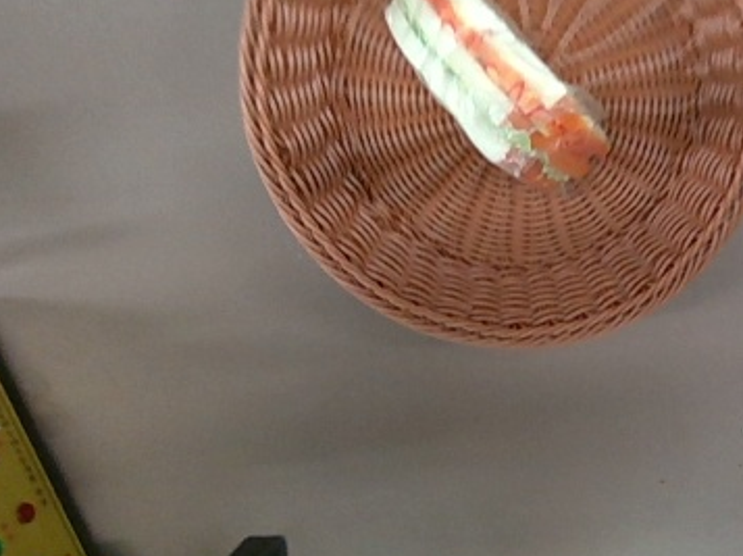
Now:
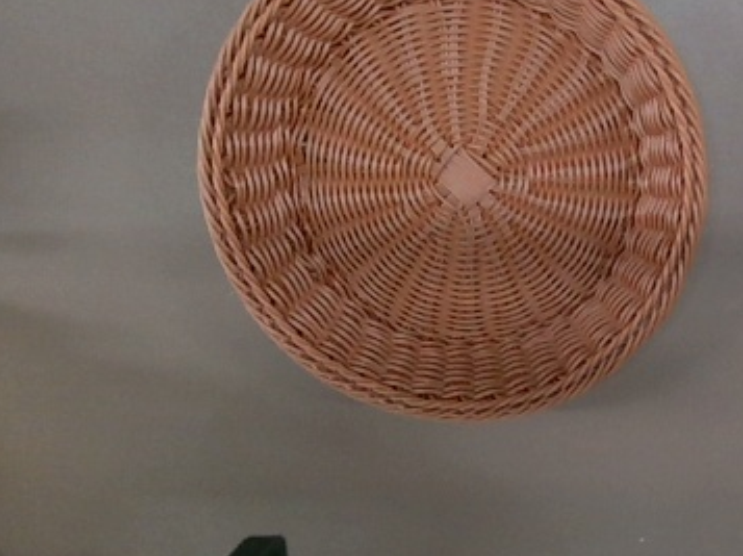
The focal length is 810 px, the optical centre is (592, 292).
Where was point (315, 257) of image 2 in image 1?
[377, 204]
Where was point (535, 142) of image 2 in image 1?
[586, 45]
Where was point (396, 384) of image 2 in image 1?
[484, 318]
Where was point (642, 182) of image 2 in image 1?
[701, 68]
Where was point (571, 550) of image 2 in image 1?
[677, 451]
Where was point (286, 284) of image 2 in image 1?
[355, 236]
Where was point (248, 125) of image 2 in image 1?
[287, 79]
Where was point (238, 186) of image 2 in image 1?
[289, 144]
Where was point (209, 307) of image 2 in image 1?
[280, 273]
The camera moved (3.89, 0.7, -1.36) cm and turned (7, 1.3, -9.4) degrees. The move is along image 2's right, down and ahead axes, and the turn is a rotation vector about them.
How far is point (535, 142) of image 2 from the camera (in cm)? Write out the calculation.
Match in image 1: (586, 45)
Lens distortion: small
With the camera's turn undone = (586, 45) rotated by (-7, -1.3, 9.4) degrees = (599, 150)
Shift in x = 599 - 535 = 64 px
Pixels from centre = 599 - 592 = 7 px
Depth = (focal length · move right - pixels from centre · move ahead) / shift = (810 · 3.89 - 7 · (-1.36)) / 64 = (3150.9 - (-9.52)) / 64 = 3160.42 / 64 = 49.4 cm
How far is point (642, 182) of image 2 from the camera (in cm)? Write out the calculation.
Match in image 1: (701, 68)
Lens distortion: small
With the camera's turn undone = (701, 68) rotated by (-7, -1.3, 9.4) degrees = (706, 190)
Shift in x = 706 - 642 = 64 px
Pixels from centre = 706 - 592 = 114 px
Depth = (focal length · move right - pixels from centre · move ahead) / shift = (810 · 3.89 - 114 · (-1.36)) / 64 = (3150.9 - (-155.04)) / 64 = 3305.94 / 64 = 51.7 cm
